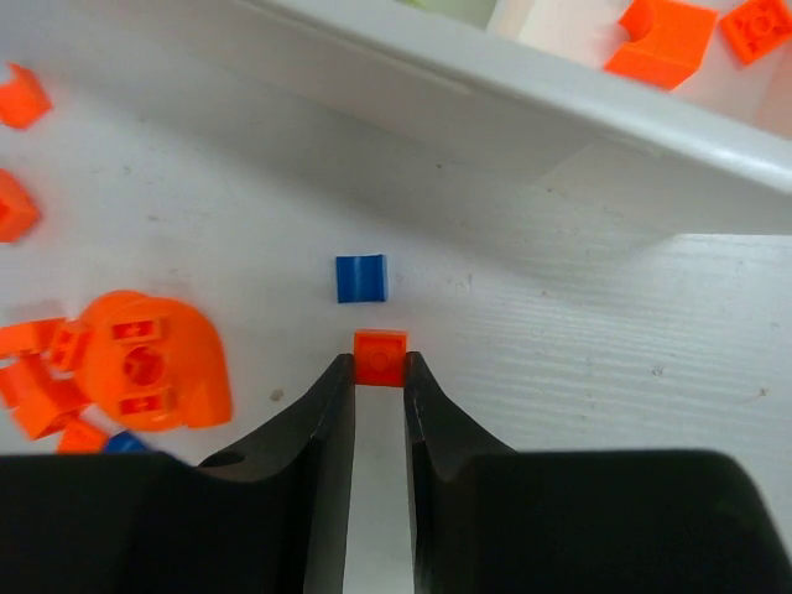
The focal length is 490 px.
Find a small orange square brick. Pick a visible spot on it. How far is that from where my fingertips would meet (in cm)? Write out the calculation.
Where the fingertips would meet: at (381, 363), depth ≈ 14.9 cm
Small orange square brick: at (380, 357), depth ≈ 14.9 cm
Ahead = object depth - fingertip depth = 14.9 - 14.9 = 0.0 cm
Right of the fingertips ≈ 0.0 cm
Down from the fingertips ≈ -0.2 cm
Distance = sqrt(ahead^2 + right^2 + down^2) = sqrt(0.0^2 + 0.0^2 + (-0.2)^2) = 0.2 cm
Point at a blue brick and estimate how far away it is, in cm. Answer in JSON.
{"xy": [360, 279], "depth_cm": 16.3}
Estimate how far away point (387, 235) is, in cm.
16.7
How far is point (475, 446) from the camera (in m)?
0.079
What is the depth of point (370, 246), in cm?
16.8
